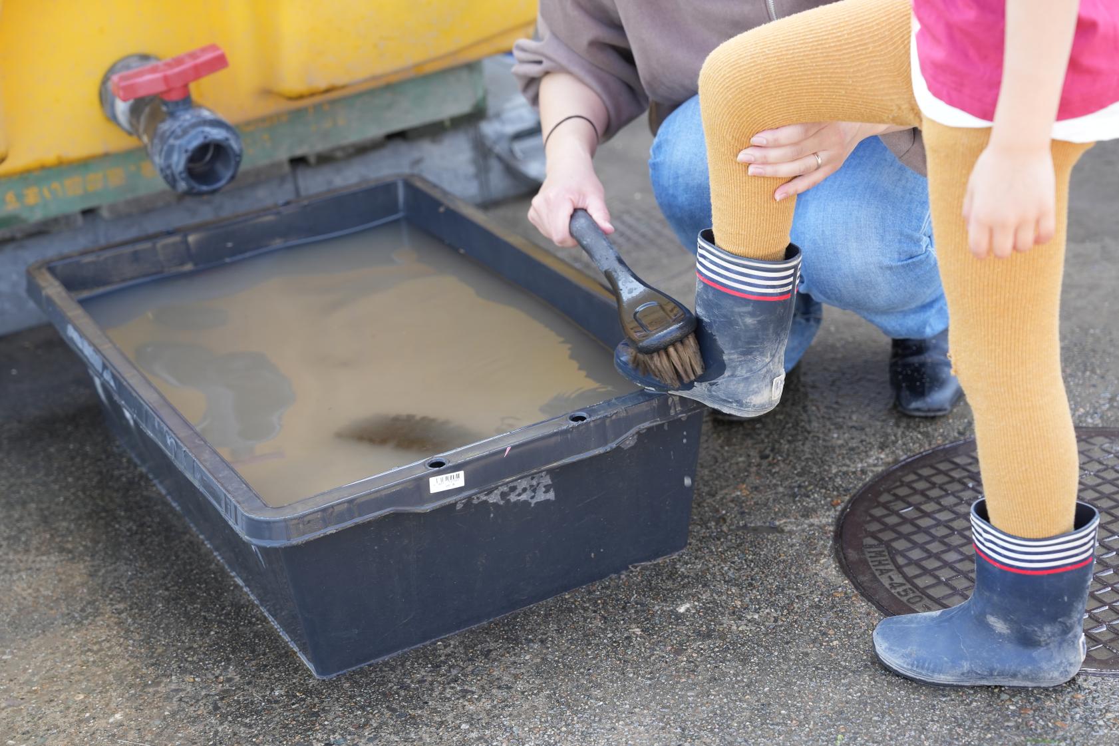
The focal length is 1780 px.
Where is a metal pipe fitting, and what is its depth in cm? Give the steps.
Pixel: (173, 118)
Opposite edges: (128, 56), (224, 185)
Size in the image = √((224 - 128)² + (185 - 56)²) = 161 px
Real size ≈ 19.2 cm
Depth = focal length · real size / size in the image = 1780 · 19.2 / 161 = 212.3 cm
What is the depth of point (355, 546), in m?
1.659
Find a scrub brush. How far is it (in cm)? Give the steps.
Pixel: (643, 313)
Opposite edges: (574, 211), (690, 380)
Size in the image = √((690 - 574)² + (380 - 211)²) = 205 px
Real size ≈ 19.8 cm
Depth = focal length · real size / size in the image = 1780 · 19.8 / 205 = 171.9 cm
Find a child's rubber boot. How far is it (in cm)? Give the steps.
Pixel: (1004, 614)
Opposite edges: (901, 675), (1094, 554)
Size in the image = √((1094 - 901)² + (675 - 554)²) = 228 px
Real size ≈ 20.6 cm
Depth = focal length · real size / size in the image = 1780 · 20.6 / 228 = 160.8 cm
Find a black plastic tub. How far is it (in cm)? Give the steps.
Pixel: (397, 514)
Opposite edges: (28, 285), (677, 548)
Size in the image = √((677 - 28)² + (548 - 285)²) = 700 px
Real size ≈ 69.1 cm
Depth = focal length · real size / size in the image = 1780 · 69.1 / 700 = 175.7 cm
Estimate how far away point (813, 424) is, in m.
2.096
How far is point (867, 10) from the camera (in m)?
1.550
